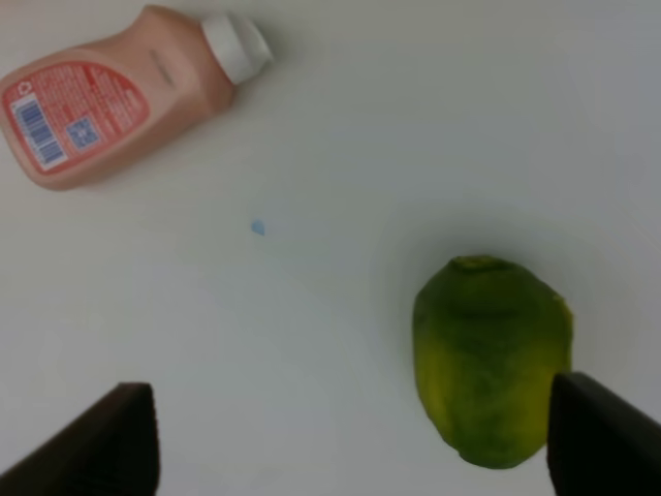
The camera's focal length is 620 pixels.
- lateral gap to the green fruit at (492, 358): Right 0.055 metres.
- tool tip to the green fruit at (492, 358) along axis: 0.096 metres.
